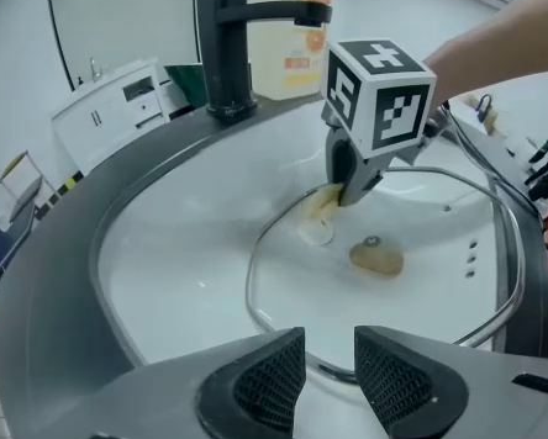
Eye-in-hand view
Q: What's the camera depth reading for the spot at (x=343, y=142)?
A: ~21.4 centimeters.
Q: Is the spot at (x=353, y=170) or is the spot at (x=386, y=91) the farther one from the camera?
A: The spot at (x=353, y=170).
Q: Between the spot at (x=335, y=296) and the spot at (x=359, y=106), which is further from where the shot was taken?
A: The spot at (x=335, y=296).
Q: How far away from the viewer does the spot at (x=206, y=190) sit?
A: ~22.5 centimeters.
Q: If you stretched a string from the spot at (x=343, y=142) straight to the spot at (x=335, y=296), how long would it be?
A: ~19.1 centimeters.
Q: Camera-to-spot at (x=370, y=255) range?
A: ~20.4 centimeters.
